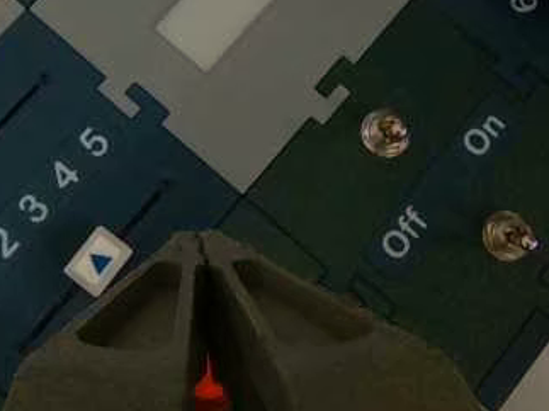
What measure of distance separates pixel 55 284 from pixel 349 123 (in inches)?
4.41

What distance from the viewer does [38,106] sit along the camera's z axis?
0.771 feet

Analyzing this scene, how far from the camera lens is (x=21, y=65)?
0.235m

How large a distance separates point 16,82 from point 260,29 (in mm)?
86

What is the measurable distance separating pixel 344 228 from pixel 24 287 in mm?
106

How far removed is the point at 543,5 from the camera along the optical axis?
0.904 feet

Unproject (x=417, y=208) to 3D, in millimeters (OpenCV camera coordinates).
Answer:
(46, 0, 259)

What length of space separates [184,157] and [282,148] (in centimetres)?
3.3

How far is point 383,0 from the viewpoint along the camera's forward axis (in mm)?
264

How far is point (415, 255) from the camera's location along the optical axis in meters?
0.257

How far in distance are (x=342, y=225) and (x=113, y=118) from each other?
0.084 meters

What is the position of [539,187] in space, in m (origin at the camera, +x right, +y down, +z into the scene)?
(0.088, -0.007, 0.268)

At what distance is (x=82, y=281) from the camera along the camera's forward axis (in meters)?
0.220

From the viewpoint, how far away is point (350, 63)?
0.259m

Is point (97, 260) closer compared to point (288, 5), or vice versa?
point (97, 260)

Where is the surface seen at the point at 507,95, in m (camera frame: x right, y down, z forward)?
(0.079, -0.039, 0.269)

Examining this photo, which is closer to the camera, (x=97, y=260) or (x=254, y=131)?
(x=97, y=260)

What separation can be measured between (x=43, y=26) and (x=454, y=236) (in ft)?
0.511

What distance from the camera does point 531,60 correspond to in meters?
0.272

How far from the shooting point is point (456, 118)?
0.265m

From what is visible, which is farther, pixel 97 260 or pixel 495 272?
pixel 495 272
